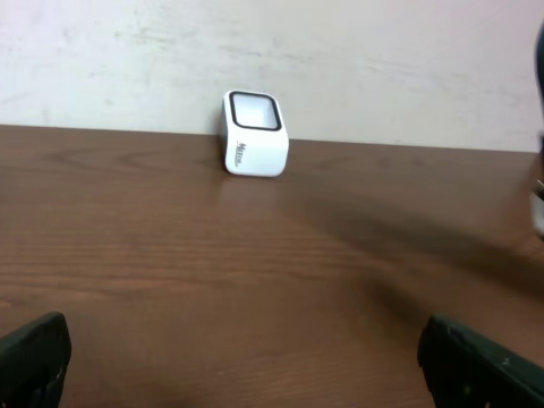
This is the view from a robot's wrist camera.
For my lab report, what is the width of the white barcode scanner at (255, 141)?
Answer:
Around 9.1 cm, I'd say.
